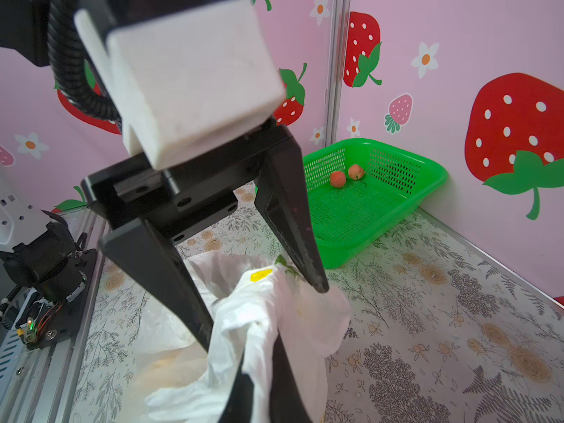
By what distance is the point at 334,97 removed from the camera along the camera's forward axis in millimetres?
787

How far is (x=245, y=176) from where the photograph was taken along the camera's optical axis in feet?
0.440

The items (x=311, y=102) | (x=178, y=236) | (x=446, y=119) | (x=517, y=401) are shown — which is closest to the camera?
(x=178, y=236)

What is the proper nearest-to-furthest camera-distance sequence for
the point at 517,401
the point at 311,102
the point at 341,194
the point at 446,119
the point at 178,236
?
the point at 178,236
the point at 517,401
the point at 446,119
the point at 341,194
the point at 311,102

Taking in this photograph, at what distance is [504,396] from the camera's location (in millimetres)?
318

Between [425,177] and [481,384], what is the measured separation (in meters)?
0.371

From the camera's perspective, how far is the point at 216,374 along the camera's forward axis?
0.311ft

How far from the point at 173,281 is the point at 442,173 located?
1.911ft

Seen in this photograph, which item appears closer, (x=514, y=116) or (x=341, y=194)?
(x=514, y=116)

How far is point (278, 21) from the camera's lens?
24.58 inches

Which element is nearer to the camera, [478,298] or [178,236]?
[178,236]

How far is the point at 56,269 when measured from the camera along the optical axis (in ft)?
1.270

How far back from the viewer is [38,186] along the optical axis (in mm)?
578

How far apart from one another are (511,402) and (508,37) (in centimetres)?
48.8

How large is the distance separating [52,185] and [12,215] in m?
0.367

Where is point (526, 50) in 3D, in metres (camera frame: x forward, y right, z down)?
(0.384, 0.369, -0.229)

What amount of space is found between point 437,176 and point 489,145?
0.309ft

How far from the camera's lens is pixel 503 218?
46.8cm

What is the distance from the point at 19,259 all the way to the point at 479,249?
2.705 ft

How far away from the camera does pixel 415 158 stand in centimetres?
57.8

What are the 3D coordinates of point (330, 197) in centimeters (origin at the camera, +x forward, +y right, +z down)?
(63.3, 12.4, -3.4)

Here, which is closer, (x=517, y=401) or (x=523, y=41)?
(x=517, y=401)

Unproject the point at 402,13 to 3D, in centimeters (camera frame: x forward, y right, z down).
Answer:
(53.5, 26.4, -40.9)
